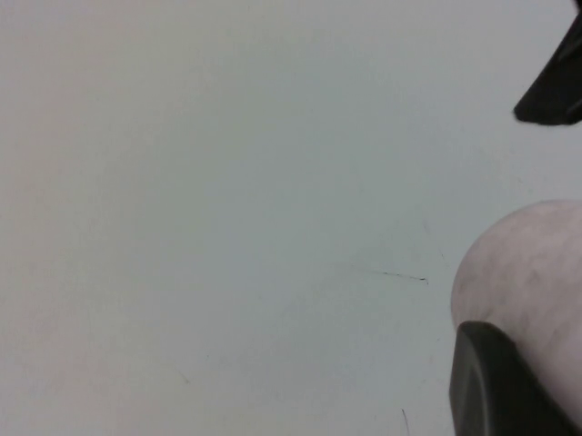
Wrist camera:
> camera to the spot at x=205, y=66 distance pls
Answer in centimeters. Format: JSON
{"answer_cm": 38.9}
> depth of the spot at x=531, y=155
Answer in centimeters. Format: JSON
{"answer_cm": 38.7}
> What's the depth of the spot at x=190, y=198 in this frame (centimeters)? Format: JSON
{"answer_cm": 36.9}
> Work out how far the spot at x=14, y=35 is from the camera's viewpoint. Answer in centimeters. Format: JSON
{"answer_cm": 38.5}
